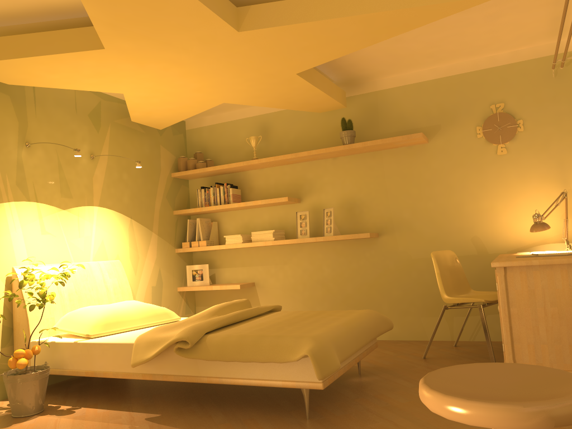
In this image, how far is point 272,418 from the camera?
2.59 metres

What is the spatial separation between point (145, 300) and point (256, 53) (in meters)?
2.63

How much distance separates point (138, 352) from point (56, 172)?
1.83 m

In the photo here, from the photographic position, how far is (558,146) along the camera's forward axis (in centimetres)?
398

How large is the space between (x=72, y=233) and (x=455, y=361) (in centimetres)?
310

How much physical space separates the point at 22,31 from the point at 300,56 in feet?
5.95

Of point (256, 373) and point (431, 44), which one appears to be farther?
point (431, 44)

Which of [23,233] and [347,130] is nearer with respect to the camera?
[23,233]

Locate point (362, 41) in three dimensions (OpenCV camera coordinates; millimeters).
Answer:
(486, -1098, 3135)

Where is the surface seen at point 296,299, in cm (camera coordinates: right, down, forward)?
(10, 84, 489)

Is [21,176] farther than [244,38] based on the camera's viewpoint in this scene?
Yes

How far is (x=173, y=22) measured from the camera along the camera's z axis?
8.89 feet

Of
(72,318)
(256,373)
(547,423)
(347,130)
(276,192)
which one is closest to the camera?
(547,423)

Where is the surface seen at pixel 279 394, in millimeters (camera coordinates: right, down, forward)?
(-39, 1093, 3006)

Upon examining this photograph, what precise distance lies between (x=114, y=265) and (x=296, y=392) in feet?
6.84

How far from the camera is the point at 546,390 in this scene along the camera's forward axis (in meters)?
1.02

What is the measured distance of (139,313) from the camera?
3602 mm

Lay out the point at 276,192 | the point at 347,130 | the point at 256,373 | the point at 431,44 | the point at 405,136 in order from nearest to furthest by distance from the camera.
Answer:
the point at 256,373 → the point at 431,44 → the point at 405,136 → the point at 347,130 → the point at 276,192

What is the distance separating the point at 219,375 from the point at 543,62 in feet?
11.5

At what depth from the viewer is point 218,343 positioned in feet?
8.72

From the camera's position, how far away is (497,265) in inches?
108

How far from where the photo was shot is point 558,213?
13.0 ft

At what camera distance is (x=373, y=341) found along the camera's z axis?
3.30 m
